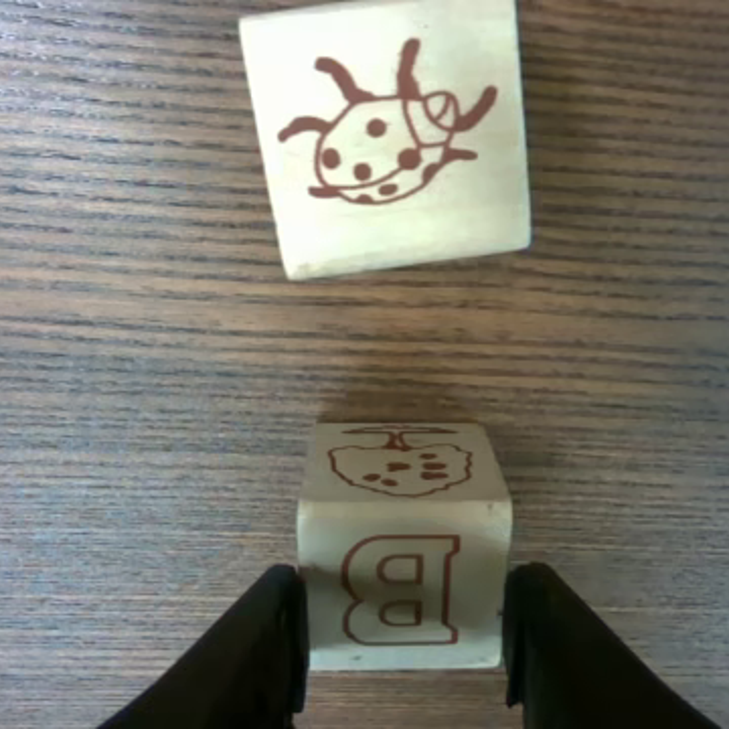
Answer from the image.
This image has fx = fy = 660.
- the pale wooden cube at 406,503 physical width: 3.0 cm
